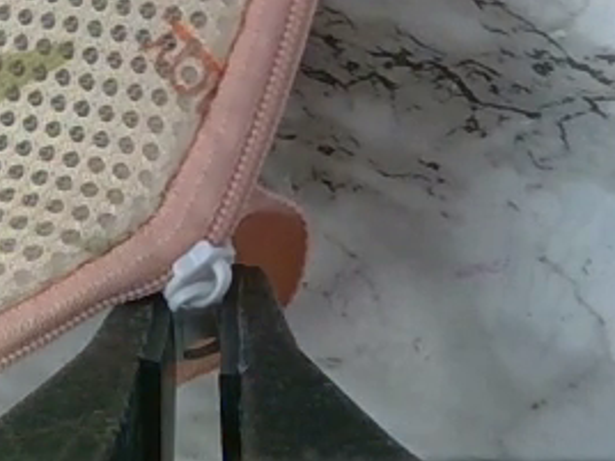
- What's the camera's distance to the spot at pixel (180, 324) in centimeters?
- About 12.6cm.
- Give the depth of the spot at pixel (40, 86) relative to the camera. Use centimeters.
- About 12.7cm.
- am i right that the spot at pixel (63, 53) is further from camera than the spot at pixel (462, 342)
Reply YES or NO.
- NO.
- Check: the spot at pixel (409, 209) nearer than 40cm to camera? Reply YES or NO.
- YES.
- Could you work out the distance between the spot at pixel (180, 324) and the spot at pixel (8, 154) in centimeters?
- About 3.1cm.
